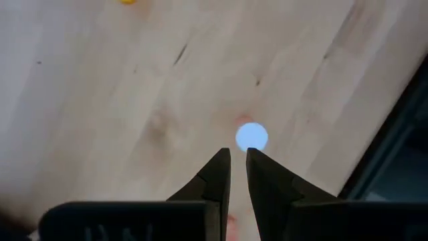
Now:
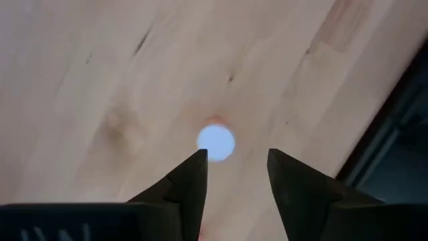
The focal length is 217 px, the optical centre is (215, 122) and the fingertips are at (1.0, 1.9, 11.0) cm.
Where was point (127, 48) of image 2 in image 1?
[167, 60]
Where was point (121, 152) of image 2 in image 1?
[163, 148]
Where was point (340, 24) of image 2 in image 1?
[354, 32]
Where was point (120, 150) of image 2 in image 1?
[162, 147]
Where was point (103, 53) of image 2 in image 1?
[148, 65]
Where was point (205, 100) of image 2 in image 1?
[236, 102]
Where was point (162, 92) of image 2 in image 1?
[198, 96]
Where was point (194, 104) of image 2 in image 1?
[226, 106]
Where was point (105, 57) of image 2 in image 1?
[149, 68]
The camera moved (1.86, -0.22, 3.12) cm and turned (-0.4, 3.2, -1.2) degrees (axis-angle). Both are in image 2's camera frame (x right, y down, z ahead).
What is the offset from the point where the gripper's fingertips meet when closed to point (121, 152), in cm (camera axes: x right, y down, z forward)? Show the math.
In image 1: (163, 148)
Lens distortion: small
With the camera's turn undone = (163, 148) rotated by (0.4, -3.2, 1.2) degrees = (150, 146)
Parallax in x = 150 - 121 = 29 px
Pixels from centre = 150 - 215 = -65 px
Depth = (focal length * move right - pixels from centre * move ahead) / parallax = (217 * 1.86 - (-65) * 3.12) / 29 = (403.62 - (-202.8)) / 29 = 606.42 / 29 = 20.9 cm
Right of the camera: about -9.2 cm
Down from the camera: about 2.8 cm
Offset = (right, down, depth) - fingertips = (-9.2, 2.8, 20.9) - (1.0, 1.9, 11.0) = (-10.2, 0.9, 9.9) cm
Between the fingers? no
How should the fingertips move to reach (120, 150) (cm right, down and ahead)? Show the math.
In image 1: (162, 147)
Lens distortion: small
With the camera's turn undone = (162, 147) rotated by (0.4, -3.2, 1.2) degrees = (149, 145)
Parallax in x = 149 - 120 = 29 px
Pixels from centre = 149 - 215 = -66 px
Depth = (focal length * move right - pixels from centre * move ahead) / parallax = (217 * 1.86 - (-66) * 3.12) / 29 = (403.62 - (-205.92)) / 29 = 609.54 / 29 = 21.0 cm
Right of the camera = (x - centre x) * depth / focal length = (120 - 215) * 21.0 / 217 = -9.2 cm
Down from the camera = (y - centre y) * depth / focal length = (150 - 122) * 21.0 / 217 = 2.7 cm
Offset = (right, down, depth) - fingertips = (-9.2, 2.7, 21.0) - (1.0, 1.9, 11.0) = (-10.2, 0.8, 10.0) cm
Between the fingers? no
